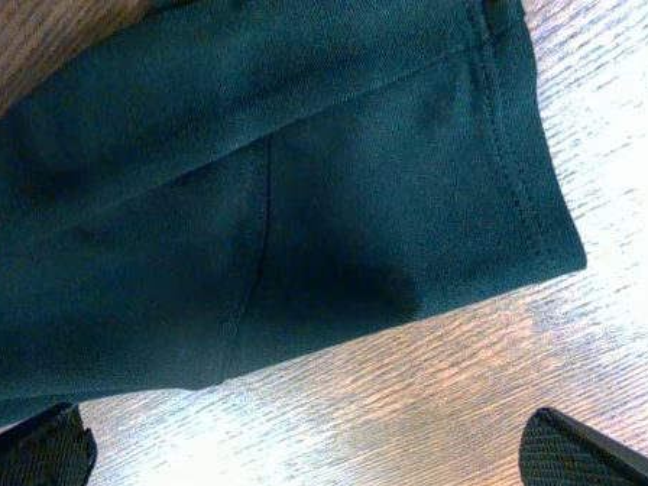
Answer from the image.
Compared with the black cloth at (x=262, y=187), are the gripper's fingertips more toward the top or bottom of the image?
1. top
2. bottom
2
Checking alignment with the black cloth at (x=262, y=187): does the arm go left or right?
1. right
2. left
2
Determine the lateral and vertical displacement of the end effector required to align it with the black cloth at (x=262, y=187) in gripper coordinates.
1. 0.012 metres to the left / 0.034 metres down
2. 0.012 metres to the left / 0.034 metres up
2
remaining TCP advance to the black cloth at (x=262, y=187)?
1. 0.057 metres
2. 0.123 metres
1
